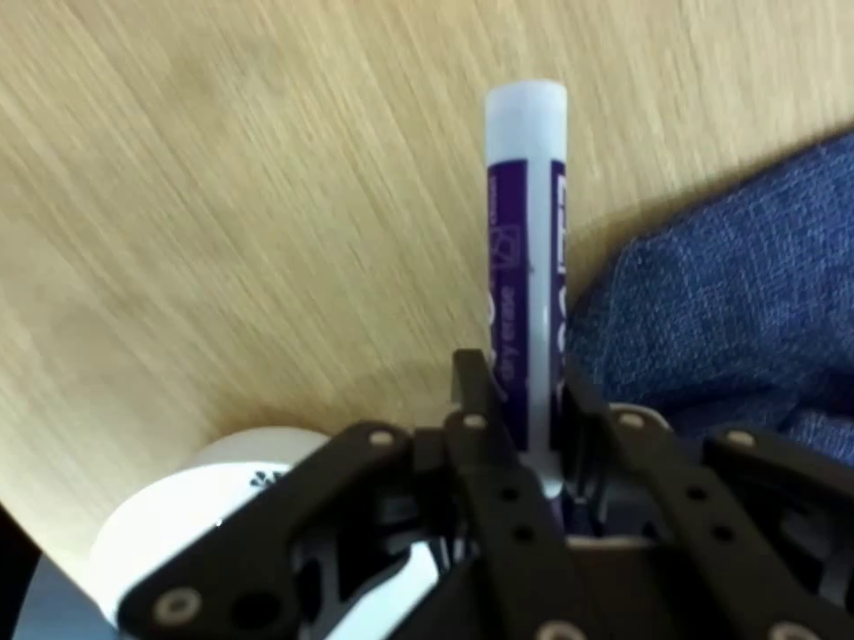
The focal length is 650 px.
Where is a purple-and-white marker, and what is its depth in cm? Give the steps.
Pixel: (525, 108)
Opposite edges: (489, 288), (564, 288)
Size in the image = 564 - 489 = 75 px
Actual size ≈ 1.6 cm
Distance from the camera = focal length * actual size / size in the image = 650 * 1.6 / 75 = 13.9 cm
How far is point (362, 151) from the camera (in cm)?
24.1
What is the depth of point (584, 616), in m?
0.072
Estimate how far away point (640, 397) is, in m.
0.286
